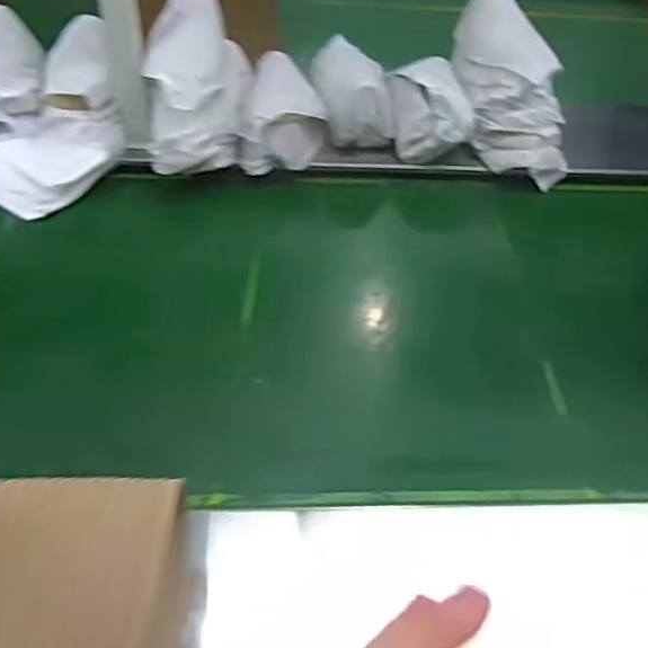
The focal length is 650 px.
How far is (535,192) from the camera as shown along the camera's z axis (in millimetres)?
919

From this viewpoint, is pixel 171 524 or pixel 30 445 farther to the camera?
pixel 30 445

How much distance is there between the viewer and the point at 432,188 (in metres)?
0.937

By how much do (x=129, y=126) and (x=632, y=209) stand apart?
74.0cm

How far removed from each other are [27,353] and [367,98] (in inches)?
24.01

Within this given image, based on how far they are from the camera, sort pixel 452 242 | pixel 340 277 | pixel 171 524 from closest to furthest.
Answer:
pixel 171 524
pixel 452 242
pixel 340 277

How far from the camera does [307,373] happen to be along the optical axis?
108.3cm

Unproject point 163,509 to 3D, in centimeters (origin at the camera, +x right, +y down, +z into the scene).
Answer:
(-10.3, 11.9, 44.1)

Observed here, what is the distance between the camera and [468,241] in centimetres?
89.6

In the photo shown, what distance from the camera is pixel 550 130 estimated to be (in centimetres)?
89.9

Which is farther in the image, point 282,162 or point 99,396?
point 99,396

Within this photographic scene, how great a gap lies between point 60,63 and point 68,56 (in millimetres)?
17

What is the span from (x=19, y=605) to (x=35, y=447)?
0.661 meters

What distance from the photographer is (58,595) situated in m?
0.412

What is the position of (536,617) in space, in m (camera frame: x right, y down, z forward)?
(0.161, 0.218, 0.494)

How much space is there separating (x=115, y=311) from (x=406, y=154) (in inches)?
20.58

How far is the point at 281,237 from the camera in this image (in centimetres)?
101.1

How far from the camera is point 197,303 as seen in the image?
44.28 inches

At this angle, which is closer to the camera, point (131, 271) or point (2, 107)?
point (2, 107)

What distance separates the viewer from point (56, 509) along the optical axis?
1.466 feet

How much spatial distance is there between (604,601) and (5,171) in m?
0.890

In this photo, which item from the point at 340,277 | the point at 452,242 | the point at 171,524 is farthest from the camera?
the point at 340,277

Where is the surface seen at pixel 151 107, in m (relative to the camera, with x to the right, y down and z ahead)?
(-0.244, -0.312, 0.923)
